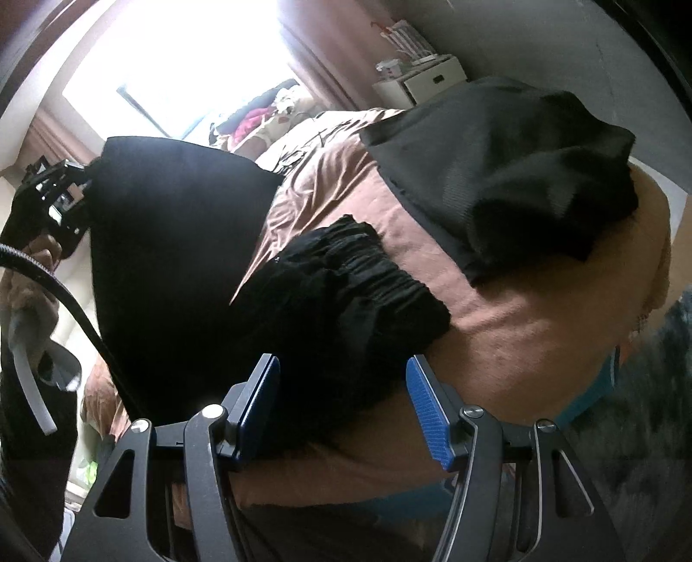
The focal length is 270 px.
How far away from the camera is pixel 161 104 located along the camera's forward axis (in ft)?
5.48

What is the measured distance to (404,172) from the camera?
0.30m

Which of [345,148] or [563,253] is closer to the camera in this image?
[563,253]

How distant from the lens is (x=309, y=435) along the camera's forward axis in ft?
0.76

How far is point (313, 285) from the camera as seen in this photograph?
0.27 m

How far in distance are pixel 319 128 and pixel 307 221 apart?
2.425 ft

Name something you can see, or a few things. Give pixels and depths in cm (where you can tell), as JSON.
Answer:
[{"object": "bright window", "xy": [186, 65]}, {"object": "black pants", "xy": [181, 242]}, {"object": "separate dark grey garment", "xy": [510, 173], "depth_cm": 17.6}]

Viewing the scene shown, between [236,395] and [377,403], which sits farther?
[377,403]

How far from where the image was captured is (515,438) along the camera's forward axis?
67mm

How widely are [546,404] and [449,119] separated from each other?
0.33m

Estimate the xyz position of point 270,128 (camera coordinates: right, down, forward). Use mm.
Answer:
(-482, -1058, 1444)

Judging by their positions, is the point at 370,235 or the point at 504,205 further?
the point at 370,235

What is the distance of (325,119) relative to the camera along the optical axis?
3.606ft

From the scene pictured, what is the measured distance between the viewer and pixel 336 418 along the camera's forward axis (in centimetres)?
21.7

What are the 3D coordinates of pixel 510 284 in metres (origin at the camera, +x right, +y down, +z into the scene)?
(0.140, -0.011, 0.207)

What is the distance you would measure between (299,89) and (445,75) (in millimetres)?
893

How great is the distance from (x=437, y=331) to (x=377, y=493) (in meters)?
0.14

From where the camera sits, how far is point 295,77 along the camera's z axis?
1246 millimetres
